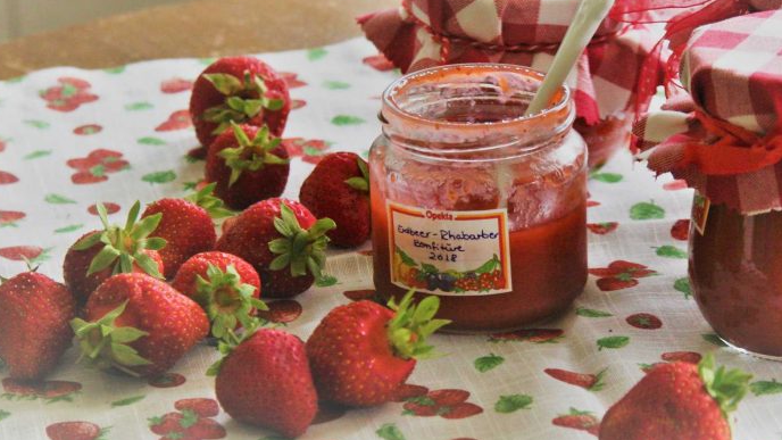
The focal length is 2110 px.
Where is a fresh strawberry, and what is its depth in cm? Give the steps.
Position in the image: (371, 348)
Edges: (315, 381), (440, 304)
Apparent size = √((440 − 315)² + (381 − 304)²) = 147 px
True size ≈ 4.8 cm
Depth = focal length × true size ÷ apparent size = 2110 × 4.8 ÷ 147 = 68.9 cm
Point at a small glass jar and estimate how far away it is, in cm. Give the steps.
Position in the image: (477, 197)
Edges: (449, 66), (508, 326)
Apparent size = √((508 − 449)² + (326 − 66)²) = 267 px
True size ≈ 9.3 cm
Depth = focal length × true size ÷ apparent size = 2110 × 9.3 ÷ 267 = 73.5 cm
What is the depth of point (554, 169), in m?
0.740
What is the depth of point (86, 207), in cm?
86.6
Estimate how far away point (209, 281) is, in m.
0.727
